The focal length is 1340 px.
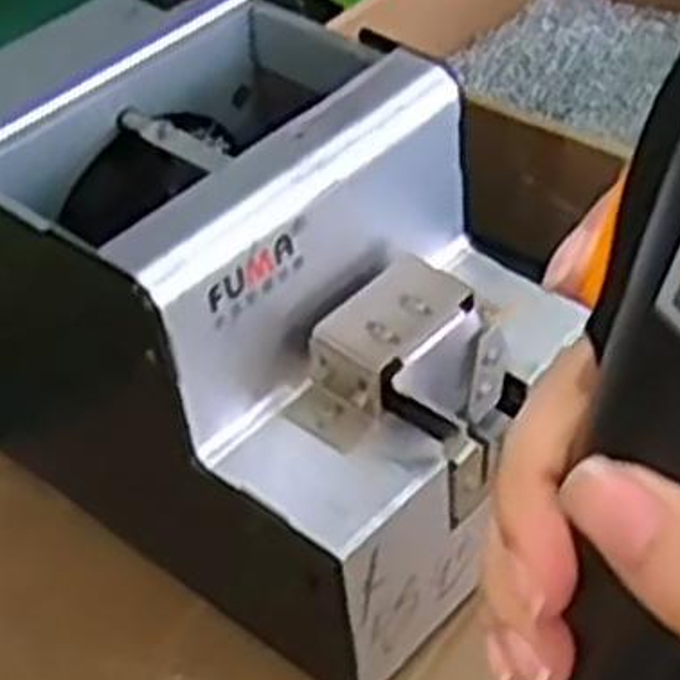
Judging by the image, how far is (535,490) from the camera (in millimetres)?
230

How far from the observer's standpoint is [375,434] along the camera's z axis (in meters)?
0.39

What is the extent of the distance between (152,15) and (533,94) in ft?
0.78

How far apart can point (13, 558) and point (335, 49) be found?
20.2cm

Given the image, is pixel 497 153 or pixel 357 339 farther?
pixel 497 153

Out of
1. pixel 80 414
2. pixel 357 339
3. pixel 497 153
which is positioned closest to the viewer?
pixel 357 339

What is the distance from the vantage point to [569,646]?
23.6 cm

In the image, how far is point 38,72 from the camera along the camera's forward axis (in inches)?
16.55

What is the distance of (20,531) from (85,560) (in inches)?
1.17

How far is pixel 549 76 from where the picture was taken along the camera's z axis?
0.62m

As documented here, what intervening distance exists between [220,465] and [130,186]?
128mm

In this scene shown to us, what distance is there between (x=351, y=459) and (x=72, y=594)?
125mm

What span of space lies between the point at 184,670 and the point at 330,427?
0.10 meters

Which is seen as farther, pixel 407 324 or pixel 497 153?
pixel 497 153

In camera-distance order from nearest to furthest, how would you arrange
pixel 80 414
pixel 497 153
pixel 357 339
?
pixel 357 339 → pixel 80 414 → pixel 497 153

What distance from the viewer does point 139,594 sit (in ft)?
1.46

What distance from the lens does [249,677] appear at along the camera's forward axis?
419mm

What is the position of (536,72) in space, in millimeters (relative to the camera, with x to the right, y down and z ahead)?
(92, -124, 624)

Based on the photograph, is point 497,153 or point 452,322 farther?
point 497,153

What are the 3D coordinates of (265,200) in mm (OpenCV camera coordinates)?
(-20, -37, 367)

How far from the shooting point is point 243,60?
17.81 inches

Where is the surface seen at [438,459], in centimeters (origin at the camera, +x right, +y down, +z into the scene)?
(2.8, 3.4, 38.0)

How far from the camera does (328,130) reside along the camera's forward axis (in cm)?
38.4
